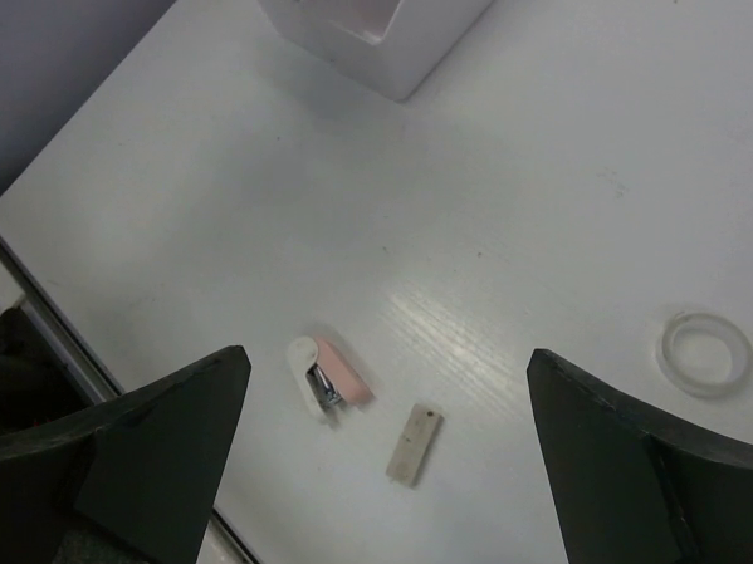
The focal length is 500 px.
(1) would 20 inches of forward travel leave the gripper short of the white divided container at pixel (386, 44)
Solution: no
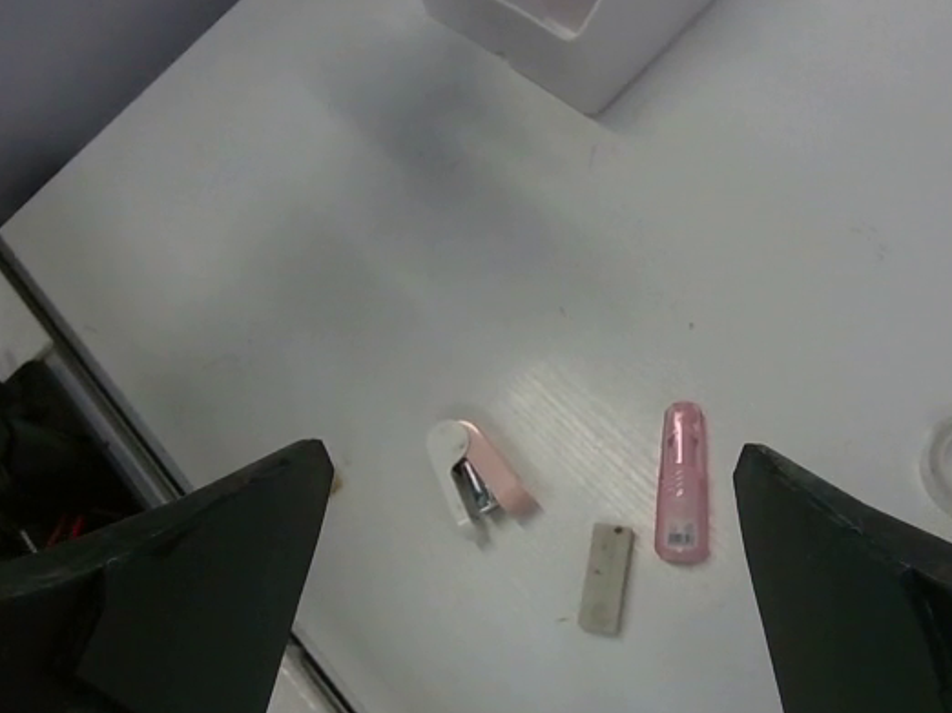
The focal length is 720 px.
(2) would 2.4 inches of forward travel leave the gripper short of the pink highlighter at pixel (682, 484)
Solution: yes
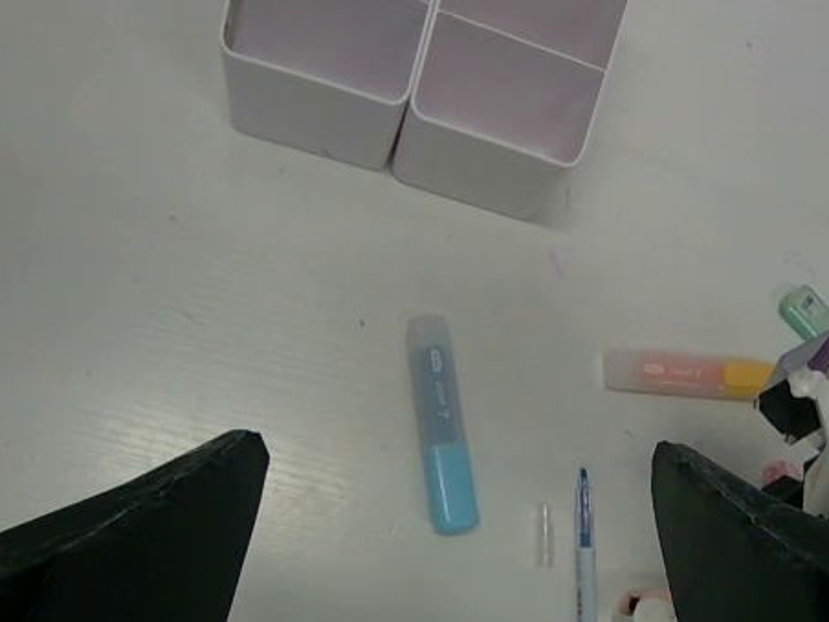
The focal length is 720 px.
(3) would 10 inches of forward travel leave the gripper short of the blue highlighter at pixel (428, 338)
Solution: no
